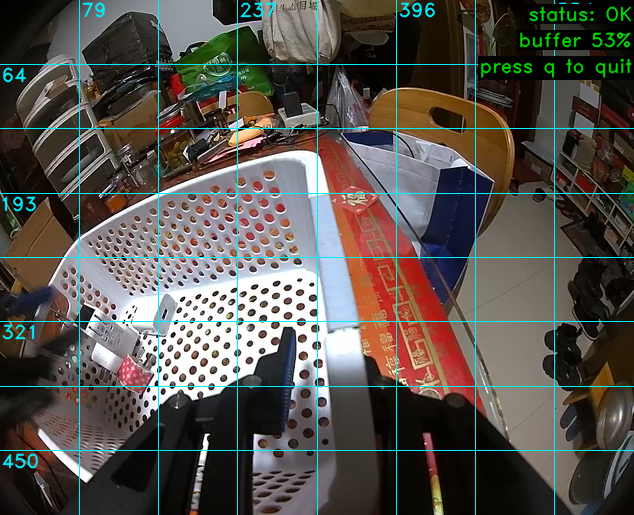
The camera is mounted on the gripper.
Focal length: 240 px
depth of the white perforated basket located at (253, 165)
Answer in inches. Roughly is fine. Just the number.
6
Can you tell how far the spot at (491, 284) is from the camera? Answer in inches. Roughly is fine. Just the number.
39
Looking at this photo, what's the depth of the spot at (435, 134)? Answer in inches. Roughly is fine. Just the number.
18
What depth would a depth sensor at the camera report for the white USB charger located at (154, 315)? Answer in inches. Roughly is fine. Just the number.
8
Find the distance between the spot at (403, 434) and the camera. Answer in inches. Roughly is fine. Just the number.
2
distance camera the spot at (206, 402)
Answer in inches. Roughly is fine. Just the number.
3
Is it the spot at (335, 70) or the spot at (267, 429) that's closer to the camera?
spot at (267, 429)
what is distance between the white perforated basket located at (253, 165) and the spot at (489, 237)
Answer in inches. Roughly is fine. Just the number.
58
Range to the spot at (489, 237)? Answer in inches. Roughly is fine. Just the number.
46
